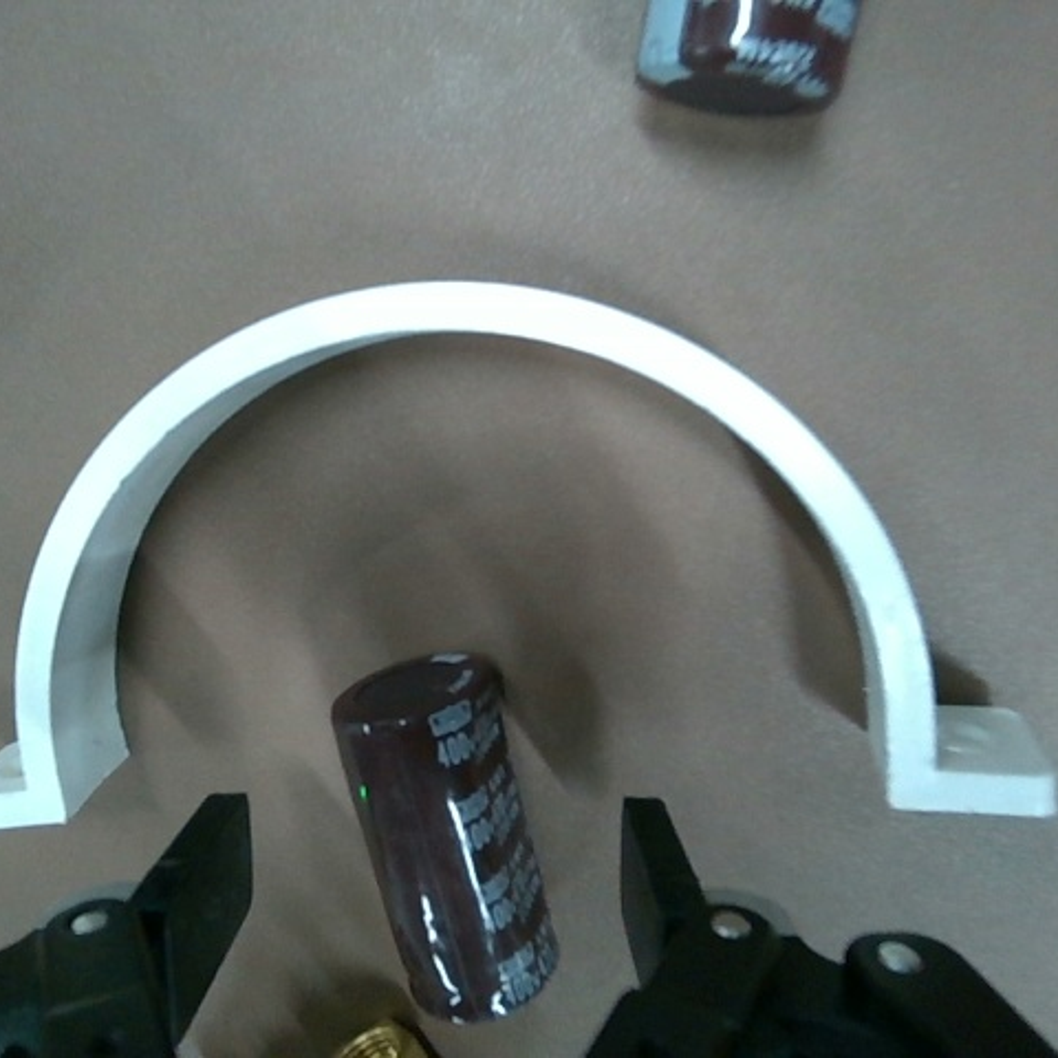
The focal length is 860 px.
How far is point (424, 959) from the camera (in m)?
0.154
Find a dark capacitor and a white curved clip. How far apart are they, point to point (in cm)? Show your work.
Dark capacitor: pixel (419, 728), depth ≈ 14.6 cm
White curved clip: pixel (953, 759), depth ≈ 14.0 cm
Gap in the image plane ≈ 8.9 cm
Depth gap = 14.6 − 14.0 = 0.6 cm
Total distance = √(gap in the image plane² + depth gap²) = √(8.9² + 0.6²) = 8.9 cm
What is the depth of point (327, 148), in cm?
14.6
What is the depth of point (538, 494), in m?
0.157
